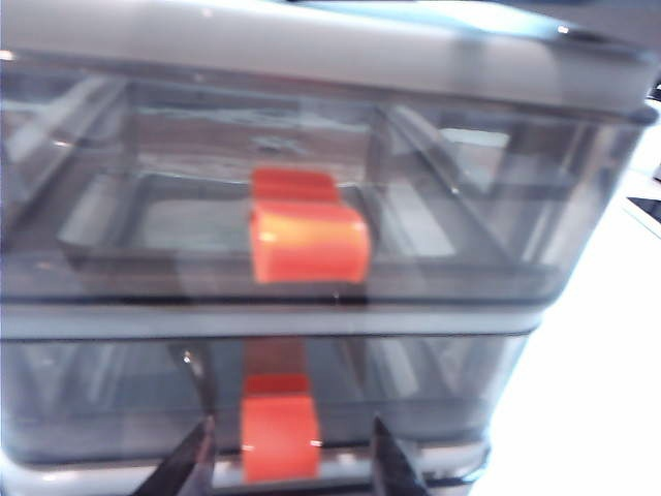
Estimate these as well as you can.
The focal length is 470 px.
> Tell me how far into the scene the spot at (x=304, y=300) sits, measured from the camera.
3.5 in
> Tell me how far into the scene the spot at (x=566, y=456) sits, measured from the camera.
7.6 in
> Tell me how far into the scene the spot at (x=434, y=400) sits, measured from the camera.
4.5 in
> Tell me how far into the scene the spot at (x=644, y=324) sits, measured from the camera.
11.1 in
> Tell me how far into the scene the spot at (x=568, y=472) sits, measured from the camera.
7.4 in
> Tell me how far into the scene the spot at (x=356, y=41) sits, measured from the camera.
2.6 in
